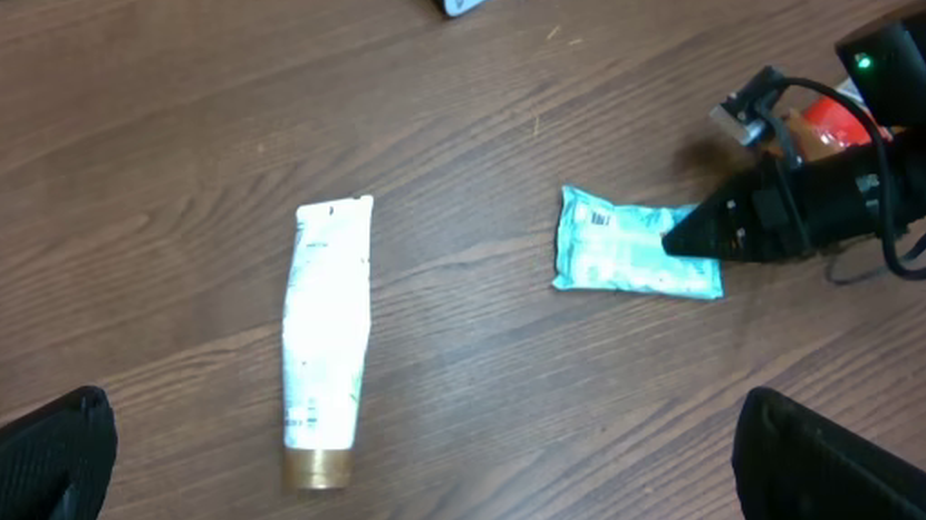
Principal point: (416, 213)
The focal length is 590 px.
In millimetres, what is the displacement from the camera's optical center to the teal packet? Use the axes x right, y down, z forward. 174, 23, 482
Hey, could you tell me where the white tube sits relative to the gripper camera? Give me x, y, z in millimetres, with the axes defined as x right, y down, z forward. -66, 92, 438
